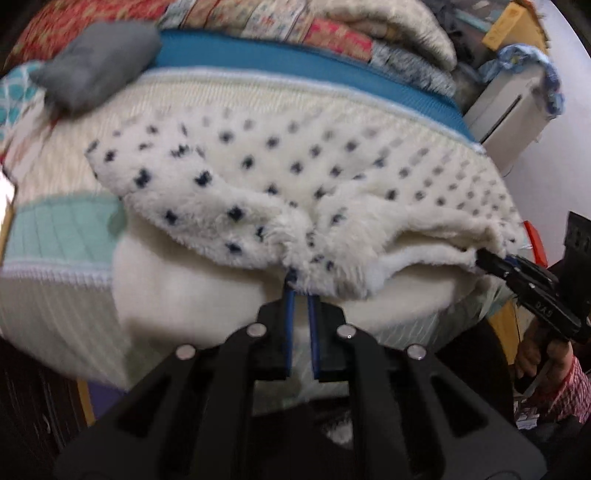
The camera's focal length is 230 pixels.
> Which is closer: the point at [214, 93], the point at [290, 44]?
The point at [214, 93], by the look of it.
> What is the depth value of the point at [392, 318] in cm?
Close to 16.6 cm.
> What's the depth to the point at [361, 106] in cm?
It's about 40.5 cm away.
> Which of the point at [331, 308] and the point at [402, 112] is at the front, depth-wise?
Pretty sure it's the point at [331, 308].
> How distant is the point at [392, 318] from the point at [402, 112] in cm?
Roughly 51.5 cm.
